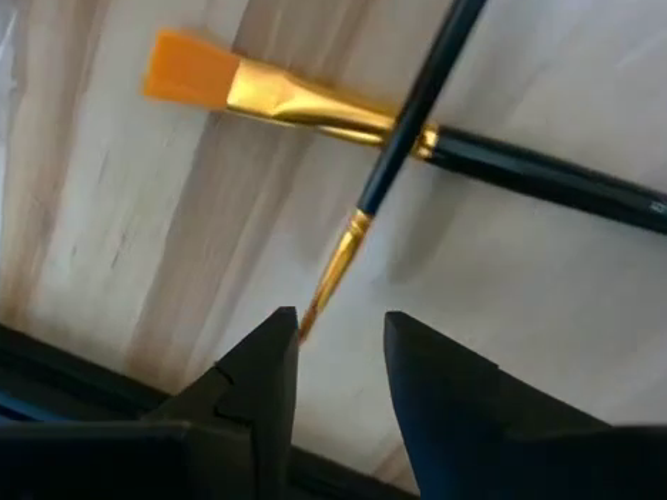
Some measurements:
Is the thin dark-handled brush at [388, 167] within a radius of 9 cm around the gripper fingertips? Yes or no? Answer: Yes
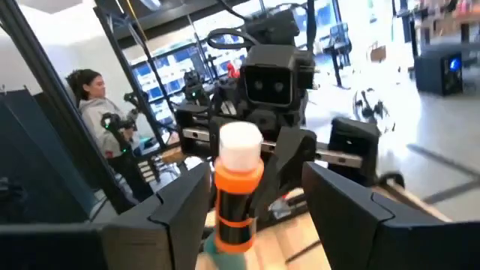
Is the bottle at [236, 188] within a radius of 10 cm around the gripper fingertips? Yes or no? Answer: Yes
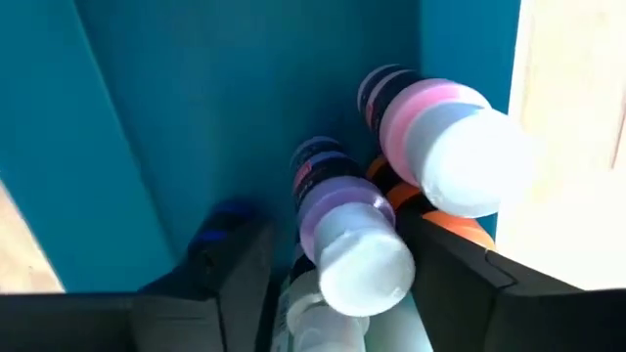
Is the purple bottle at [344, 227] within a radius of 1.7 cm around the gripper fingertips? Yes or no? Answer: No
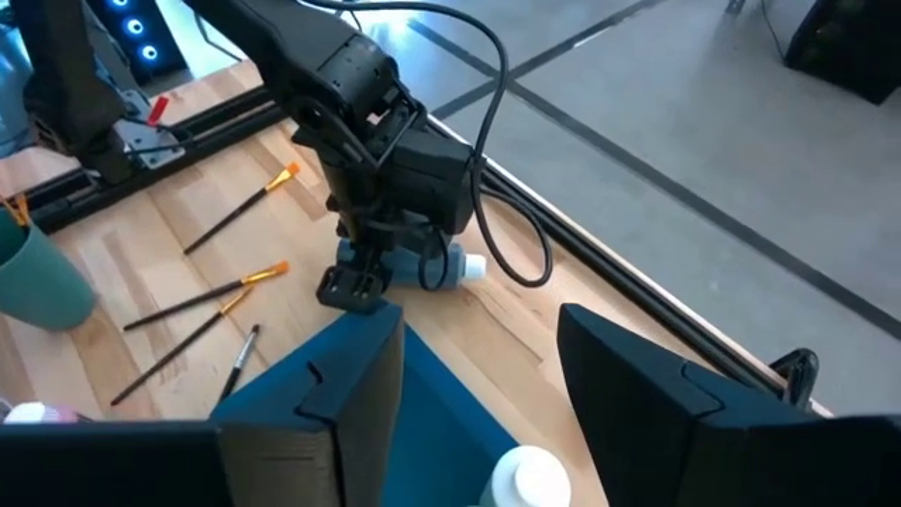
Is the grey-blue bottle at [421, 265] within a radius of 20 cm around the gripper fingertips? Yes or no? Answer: No
